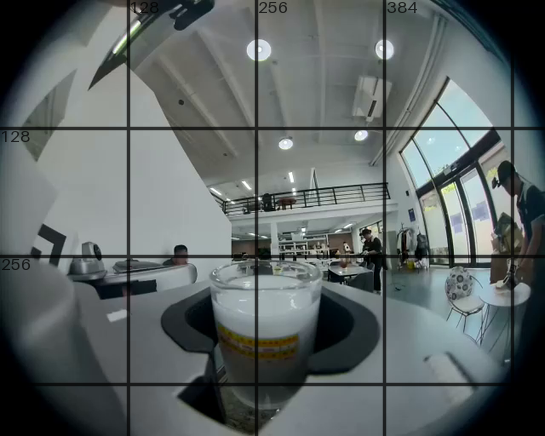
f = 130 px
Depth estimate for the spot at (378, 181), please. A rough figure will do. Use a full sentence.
The distance between the camera and the spot at (378, 181) comes out to 4.3 m.
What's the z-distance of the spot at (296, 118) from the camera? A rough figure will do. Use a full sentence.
In this image, the depth of the spot at (296, 118) is roughly 3.8 m.
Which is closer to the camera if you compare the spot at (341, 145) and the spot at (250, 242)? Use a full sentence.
Out of the spot at (341, 145) and the spot at (250, 242), closest to the camera is the spot at (341, 145).
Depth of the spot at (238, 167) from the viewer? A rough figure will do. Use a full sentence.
From the lens, the spot at (238, 167) is about 5.5 m away.
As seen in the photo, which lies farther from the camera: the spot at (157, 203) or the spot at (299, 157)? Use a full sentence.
Comparing the spot at (157, 203) with the spot at (299, 157), the object at greater depth is the spot at (299, 157).
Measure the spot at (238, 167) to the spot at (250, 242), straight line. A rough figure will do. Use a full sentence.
The real-world distance between the spot at (238, 167) and the spot at (250, 242) is approximately 4.5 m.
